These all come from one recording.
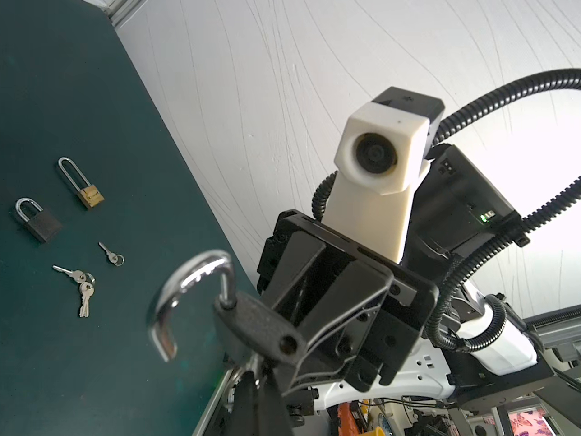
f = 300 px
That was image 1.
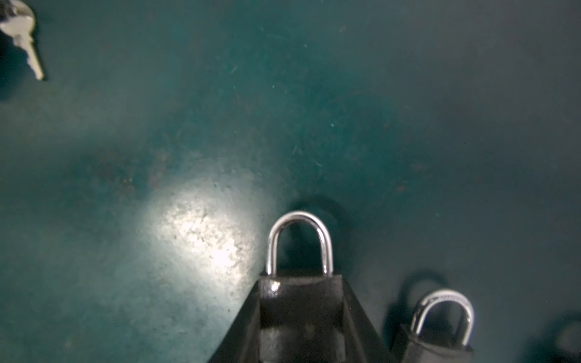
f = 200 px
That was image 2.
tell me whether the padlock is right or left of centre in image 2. Right.
